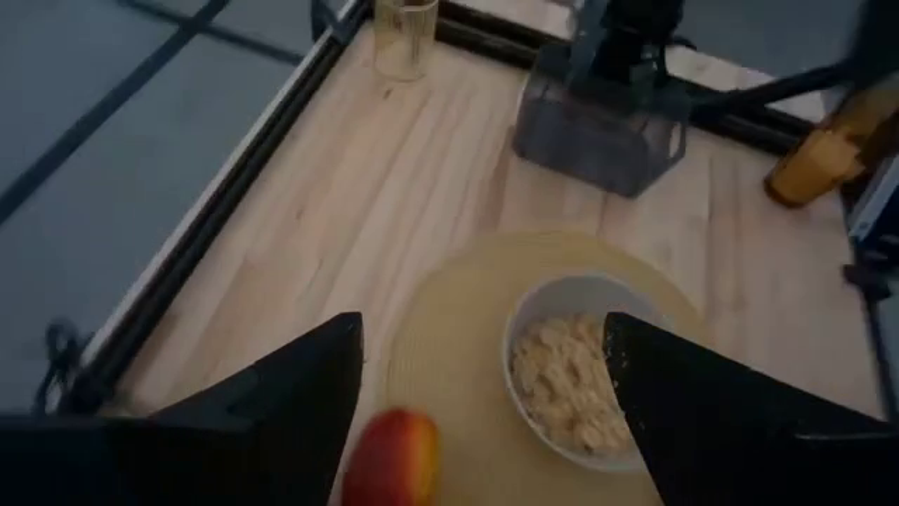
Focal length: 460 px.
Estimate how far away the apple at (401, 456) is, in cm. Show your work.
Physical size ≈ 6.6 cm
Edges: (350, 456), (440, 456)
Apparent size = 440 - 350 = 90 px
Distance from the camera = focal length · physical size / apparent size = 460 · 6.6 / 90 = 33.7 cm
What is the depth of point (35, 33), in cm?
170.2
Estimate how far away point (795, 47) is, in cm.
244.9
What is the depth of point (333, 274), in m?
0.457
